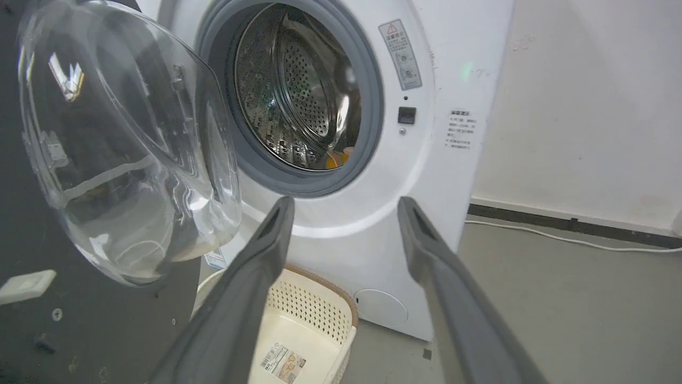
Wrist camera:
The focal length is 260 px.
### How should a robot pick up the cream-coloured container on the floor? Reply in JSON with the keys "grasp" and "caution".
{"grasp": "Pinch the rim with one finger inside and one outside, then lift slowly.", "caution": "Keep it level and don't squeeze the perforated side too hard."}

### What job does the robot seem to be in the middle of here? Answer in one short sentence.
It seems to be doing laundry, probably loading or unloading the washing machine.

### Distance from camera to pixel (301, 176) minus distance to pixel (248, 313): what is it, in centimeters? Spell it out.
forty-six centimetres

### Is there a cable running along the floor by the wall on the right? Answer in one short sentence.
Yes, a thin white cable runs along the floor there.

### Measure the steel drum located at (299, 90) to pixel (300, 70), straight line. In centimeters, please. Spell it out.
six centimetres

